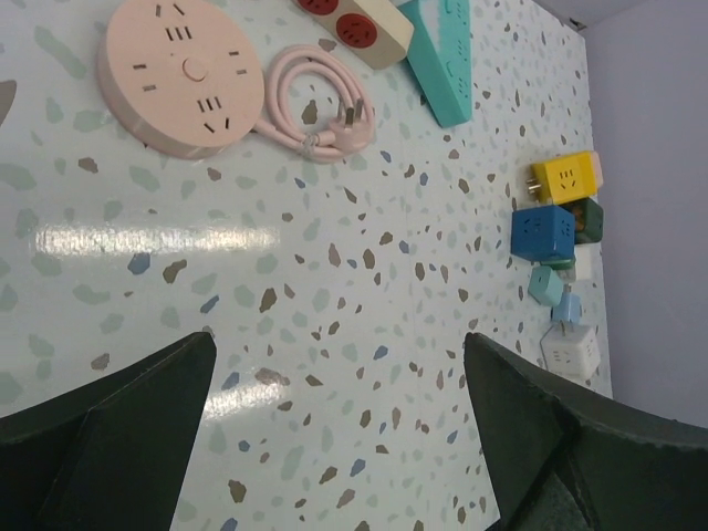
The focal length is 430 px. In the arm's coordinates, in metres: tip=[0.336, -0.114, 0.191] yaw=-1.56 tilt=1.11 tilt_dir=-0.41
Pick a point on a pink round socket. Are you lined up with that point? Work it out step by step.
Pink round socket: pixel (180, 76)
Spot straight below the gripper: (175, 329)
Offset right in the image ≈ -0.015 m
Offset up in the image ≈ 0.157 m
Image right, in the arm's axes = (cos(yaw), sin(yaw)) = (cos(-1.56), sin(-1.56)) = (0.011, -1.000)
Image up, in the arm's axes = (-sin(yaw), cos(yaw)) = (1.000, 0.011)
Move = offset right * image right + offset up * image up = -0.015 * (0.011, -1.000) + 0.157 * (1.000, 0.011) = (0.157, 0.017) m
Target = tip + move = (0.336, -0.114) + (0.157, 0.017) = (0.493, -0.097) m
Distance to move = sqrt(0.157^2 + 0.017^2) = 0.158 m
Lined up (within 0.02 m)? 0.158 >= 0.02, so no
